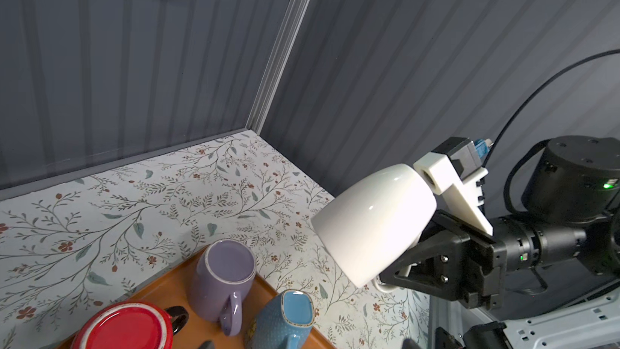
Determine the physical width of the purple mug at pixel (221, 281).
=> Around 8.2 cm
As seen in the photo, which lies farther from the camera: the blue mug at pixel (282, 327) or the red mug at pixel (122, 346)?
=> The blue mug
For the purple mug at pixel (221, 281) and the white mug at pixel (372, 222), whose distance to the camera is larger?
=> The purple mug
